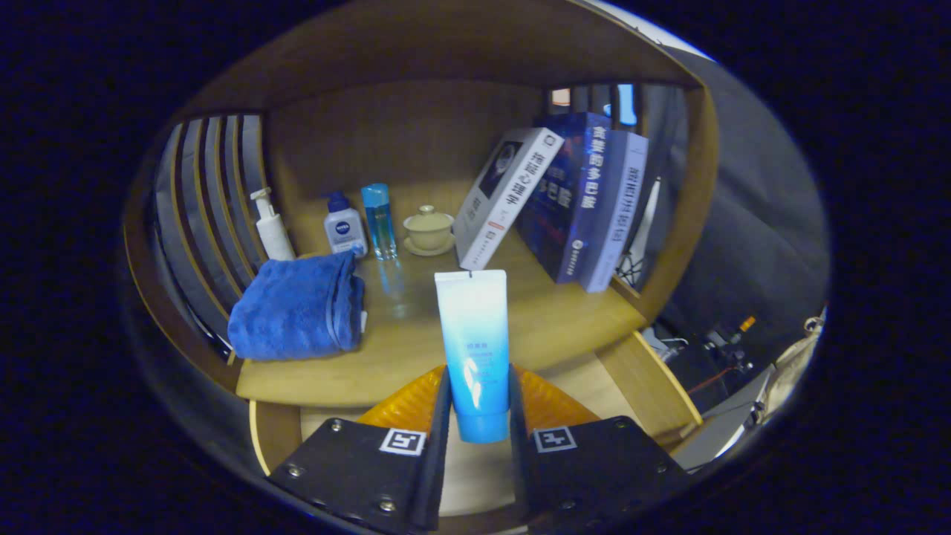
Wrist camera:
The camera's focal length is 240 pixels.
Question: Give your best guess for how wide the blue-white tube is. Use centimeters. Roughly is fine.
Answer: 3 centimetres.

Question: Calculate the distance from the countertop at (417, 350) to the blue towel at (298, 308).
[A] 27 centimetres [B] 4 centimetres [C] 7 centimetres [D] 14 centimetres
Answer: D

Question: Calculate the distance from the leaning books at (571, 200) to the blue-white tube at (472, 350).
[A] 25 centimetres [B] 12 centimetres
Answer: A

Question: For this image, determine the depth of the blue towel.
[A] 5 centimetres [B] 20 centimetres [C] 3 centimetres [D] 10 centimetres
Answer: B

